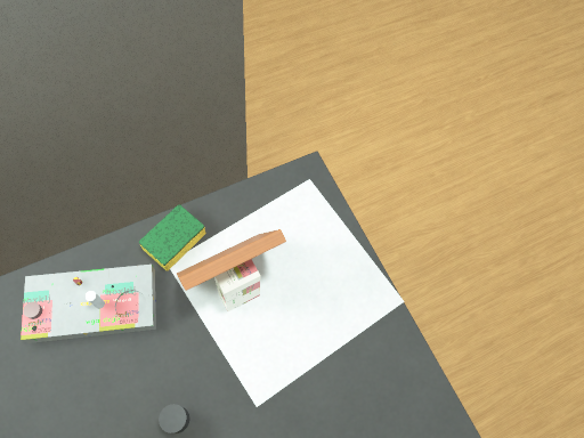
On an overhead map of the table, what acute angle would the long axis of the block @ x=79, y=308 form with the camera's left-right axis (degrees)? 7°
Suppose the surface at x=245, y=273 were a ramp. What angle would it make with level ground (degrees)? 0°
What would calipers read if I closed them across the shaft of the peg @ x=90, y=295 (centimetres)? 1.5 cm
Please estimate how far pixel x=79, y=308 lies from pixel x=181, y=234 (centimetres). 18.6 cm
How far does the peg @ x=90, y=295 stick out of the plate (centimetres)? 4.8 cm
